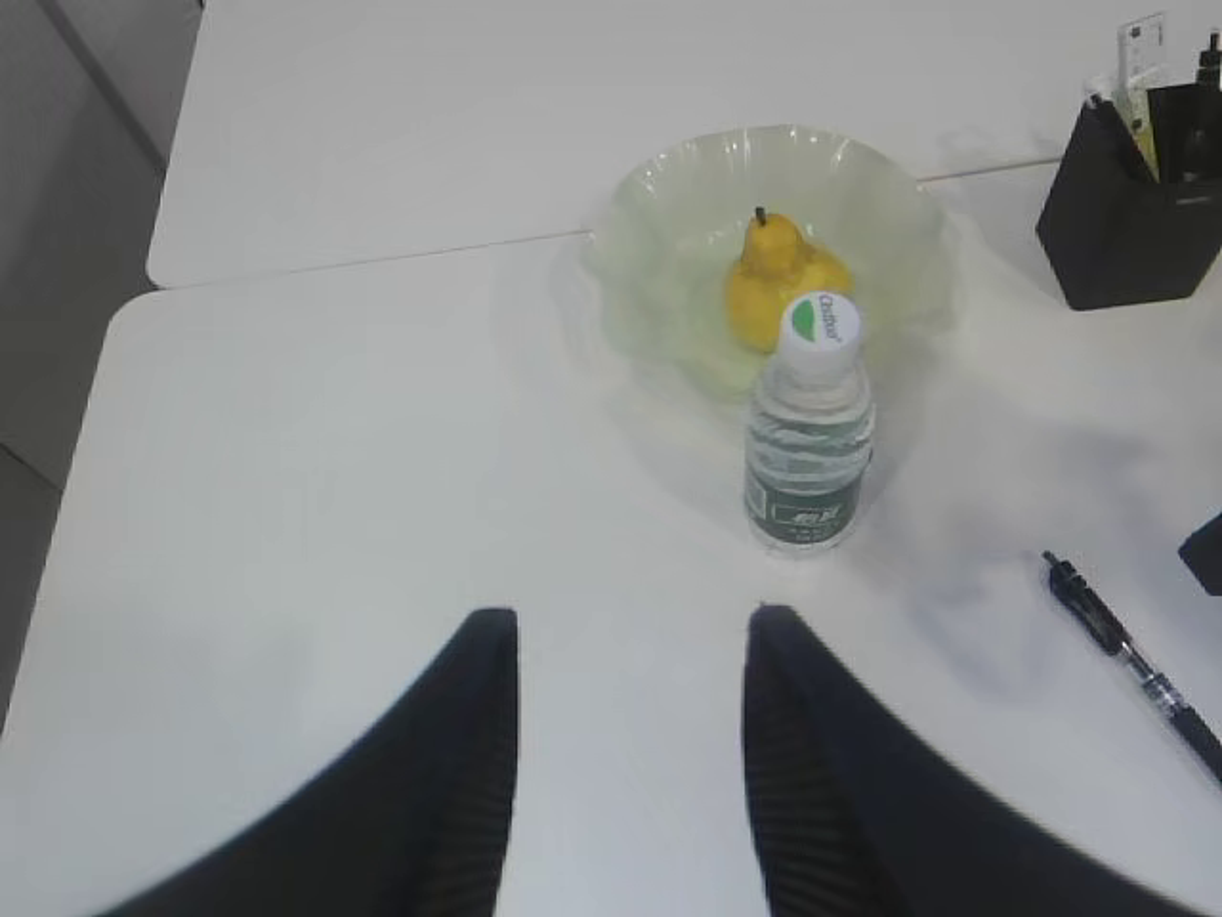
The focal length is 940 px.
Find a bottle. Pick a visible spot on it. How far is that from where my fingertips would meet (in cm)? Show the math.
Where the fingertips would meet: pixel (630, 675), depth ≈ 12.0 cm
Bottle: pixel (812, 402), depth ≈ 39.2 cm
Ahead = object depth - fingertip depth = 39.2 - 12.0 = 27.2 cm
Right of the fingertips ≈ 8.1 cm
Down from the fingertips ≈ -4.2 cm
Straight-line distance = √(ahead² + right² + down²) = √(27.2² + 8.1² + (-4.2)²) = 28.7 cm
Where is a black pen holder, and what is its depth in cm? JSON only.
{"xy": [1127, 237], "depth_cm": 52.0}
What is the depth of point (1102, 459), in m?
0.52
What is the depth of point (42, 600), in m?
0.55
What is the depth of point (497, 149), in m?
0.71
